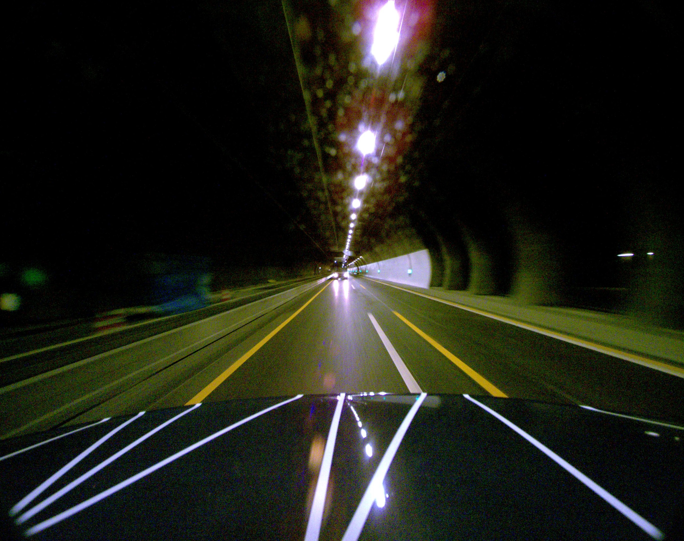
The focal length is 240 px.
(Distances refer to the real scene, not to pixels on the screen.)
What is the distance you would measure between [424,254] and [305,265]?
157ft

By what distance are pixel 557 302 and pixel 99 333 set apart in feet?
44.9

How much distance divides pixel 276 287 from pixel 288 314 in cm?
1655

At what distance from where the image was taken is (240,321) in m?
6.77

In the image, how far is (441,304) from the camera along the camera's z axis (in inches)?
430

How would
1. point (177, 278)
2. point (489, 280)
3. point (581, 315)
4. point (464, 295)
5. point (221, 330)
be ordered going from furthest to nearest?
1. point (464, 295)
2. point (489, 280)
3. point (177, 278)
4. point (581, 315)
5. point (221, 330)

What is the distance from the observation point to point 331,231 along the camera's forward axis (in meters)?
28.7

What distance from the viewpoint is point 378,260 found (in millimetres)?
43022

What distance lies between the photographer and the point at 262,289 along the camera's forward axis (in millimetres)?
22372

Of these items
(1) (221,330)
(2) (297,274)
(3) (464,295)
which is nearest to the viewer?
(1) (221,330)

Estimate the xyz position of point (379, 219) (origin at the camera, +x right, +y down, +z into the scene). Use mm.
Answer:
(3374, -5006, 22410)

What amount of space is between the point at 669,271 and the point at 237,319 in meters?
9.76

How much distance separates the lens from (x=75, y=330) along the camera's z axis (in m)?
7.42

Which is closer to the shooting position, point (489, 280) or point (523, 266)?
point (523, 266)

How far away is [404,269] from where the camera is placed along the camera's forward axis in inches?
1013

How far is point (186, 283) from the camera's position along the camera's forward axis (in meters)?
9.98

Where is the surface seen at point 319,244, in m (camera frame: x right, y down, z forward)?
(-5.38, -6.48, 54.29)

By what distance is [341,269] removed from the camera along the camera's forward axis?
44.0 meters

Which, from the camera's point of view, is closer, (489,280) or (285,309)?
(285,309)

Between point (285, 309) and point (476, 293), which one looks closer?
point (285, 309)

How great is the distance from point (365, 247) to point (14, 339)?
42.0 meters

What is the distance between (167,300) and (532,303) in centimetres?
1298

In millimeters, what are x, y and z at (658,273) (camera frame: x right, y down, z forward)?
(6512, 13, 4971)
